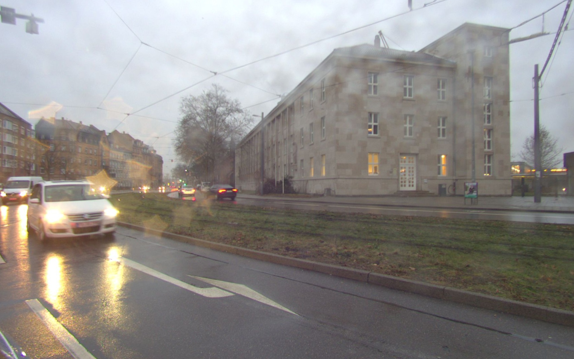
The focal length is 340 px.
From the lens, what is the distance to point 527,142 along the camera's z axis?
7115 cm

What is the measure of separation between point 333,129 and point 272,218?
56.3 feet

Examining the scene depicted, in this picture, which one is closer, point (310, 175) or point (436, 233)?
point (436, 233)

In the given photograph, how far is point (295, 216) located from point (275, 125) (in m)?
36.9

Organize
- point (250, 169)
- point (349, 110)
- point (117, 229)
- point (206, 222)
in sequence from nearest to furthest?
point (117, 229) → point (206, 222) → point (349, 110) → point (250, 169)

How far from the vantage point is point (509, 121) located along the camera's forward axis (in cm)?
3241

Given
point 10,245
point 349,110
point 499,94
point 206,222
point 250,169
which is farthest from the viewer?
point 250,169

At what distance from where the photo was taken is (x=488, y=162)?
31991 mm

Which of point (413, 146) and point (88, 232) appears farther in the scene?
point (413, 146)

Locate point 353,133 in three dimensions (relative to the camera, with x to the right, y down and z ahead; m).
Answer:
(5.81, -3.87, 29.67)

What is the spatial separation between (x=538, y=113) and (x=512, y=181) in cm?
1154

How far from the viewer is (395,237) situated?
843 centimetres

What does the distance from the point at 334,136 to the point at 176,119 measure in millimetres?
34240

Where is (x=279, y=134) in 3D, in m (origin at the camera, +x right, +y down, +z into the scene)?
(-1.11, -6.39, 49.33)

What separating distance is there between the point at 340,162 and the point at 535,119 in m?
13.6

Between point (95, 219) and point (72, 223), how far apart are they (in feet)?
1.79

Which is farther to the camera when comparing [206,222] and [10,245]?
[206,222]

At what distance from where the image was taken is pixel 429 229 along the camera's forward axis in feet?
34.3

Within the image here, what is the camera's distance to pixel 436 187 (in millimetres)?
31765

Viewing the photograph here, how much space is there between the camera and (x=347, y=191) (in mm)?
29375

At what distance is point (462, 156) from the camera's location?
31620mm

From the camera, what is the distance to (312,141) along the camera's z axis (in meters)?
35.4

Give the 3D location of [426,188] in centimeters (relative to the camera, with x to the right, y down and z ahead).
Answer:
(1283, 84, 3148)
